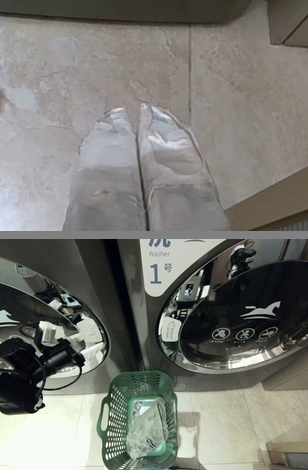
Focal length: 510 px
Operator: I'd like to know the distance between the spot at pixel [218, 48] and the spot at pixel [274, 142].
(A) 0.177 m
(B) 0.470 m
(C) 0.288 m
Robot: A
Operator: Find the depth of the spot at pixel [274, 142].
(A) 0.392 m
(B) 0.820 m
(C) 1.716 m
Robot: B
Operator: At what distance from the camera does the spot at pixel [59, 132] appear?
(A) 1.511 m
(B) 0.757 m
(C) 0.379 m
Robot: B
